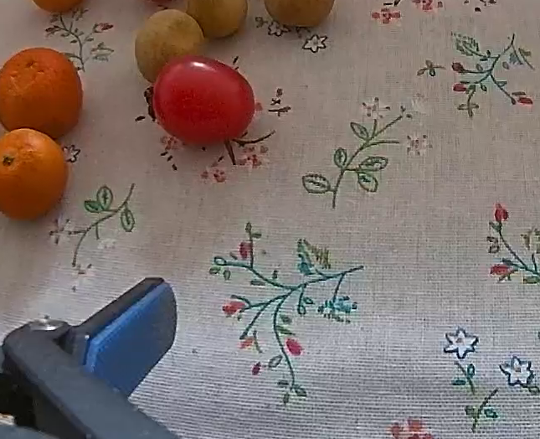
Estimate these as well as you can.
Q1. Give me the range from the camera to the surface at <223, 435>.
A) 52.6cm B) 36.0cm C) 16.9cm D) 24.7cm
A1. C)

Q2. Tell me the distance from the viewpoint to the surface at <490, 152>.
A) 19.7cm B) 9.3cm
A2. A)

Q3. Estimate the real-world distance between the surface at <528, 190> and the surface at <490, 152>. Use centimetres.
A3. 1.9cm

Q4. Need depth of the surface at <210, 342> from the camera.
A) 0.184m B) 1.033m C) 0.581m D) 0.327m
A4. A)

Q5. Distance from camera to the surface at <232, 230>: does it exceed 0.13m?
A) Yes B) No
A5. A)

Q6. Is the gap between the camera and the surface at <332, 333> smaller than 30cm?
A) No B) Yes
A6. B)

